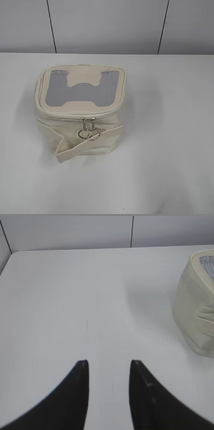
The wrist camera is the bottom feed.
Question: fingertips to the bag near x=208, y=323 under 14 centimetres? True or false?
Answer: false

